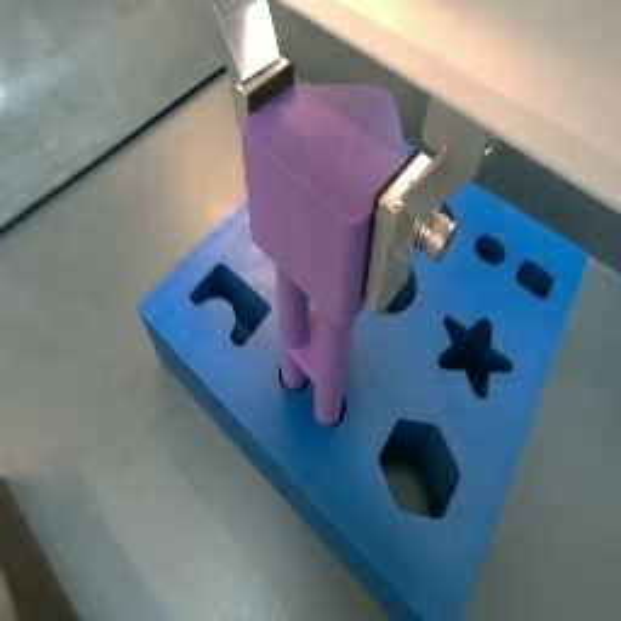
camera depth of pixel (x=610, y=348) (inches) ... 11.7
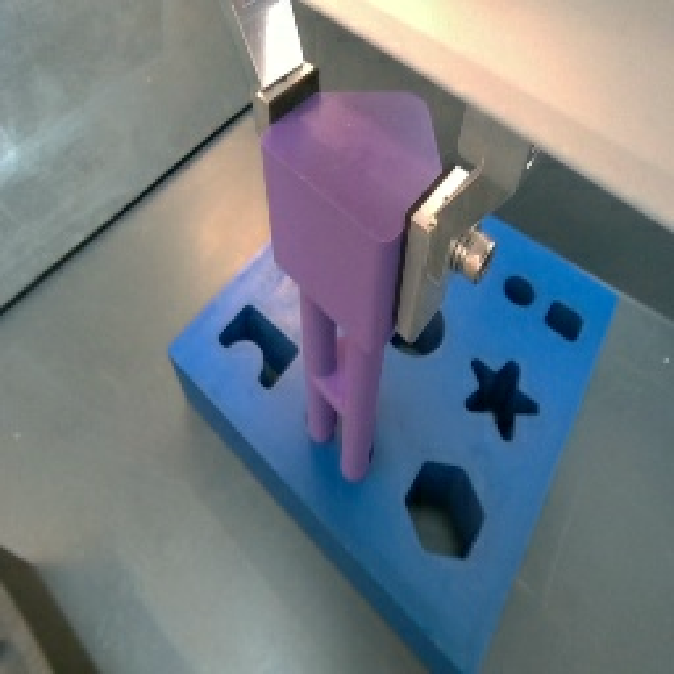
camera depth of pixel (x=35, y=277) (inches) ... 14.5
